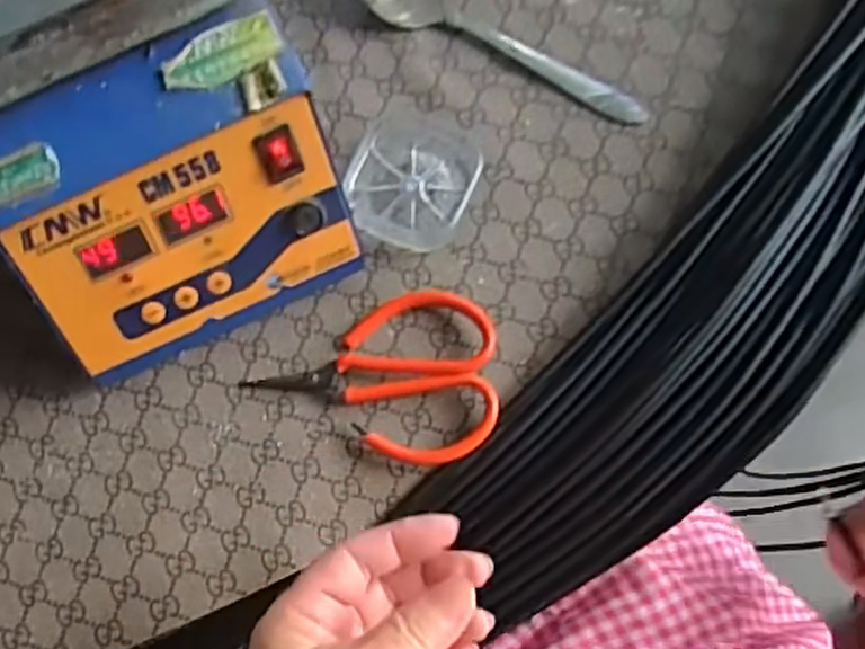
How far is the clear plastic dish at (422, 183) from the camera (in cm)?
38.9
